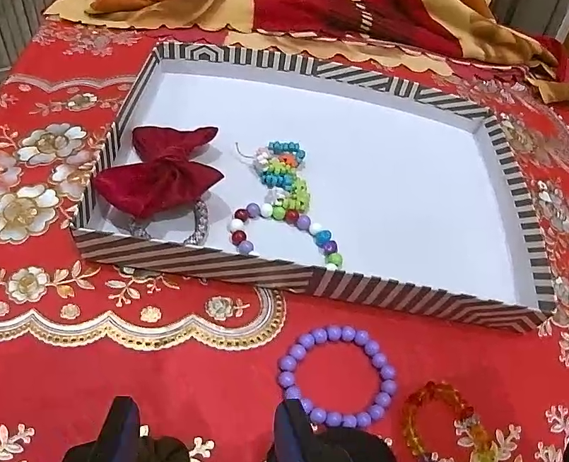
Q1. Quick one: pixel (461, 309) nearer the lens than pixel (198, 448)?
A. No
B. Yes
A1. A

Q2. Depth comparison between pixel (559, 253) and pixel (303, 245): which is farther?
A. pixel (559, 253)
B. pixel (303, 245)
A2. A

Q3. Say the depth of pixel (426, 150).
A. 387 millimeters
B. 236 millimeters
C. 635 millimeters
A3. A

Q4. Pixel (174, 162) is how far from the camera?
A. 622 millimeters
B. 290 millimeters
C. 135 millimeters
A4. B

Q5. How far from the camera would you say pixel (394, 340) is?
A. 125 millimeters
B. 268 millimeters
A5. B

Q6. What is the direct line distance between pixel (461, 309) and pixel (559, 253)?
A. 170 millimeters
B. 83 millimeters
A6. A

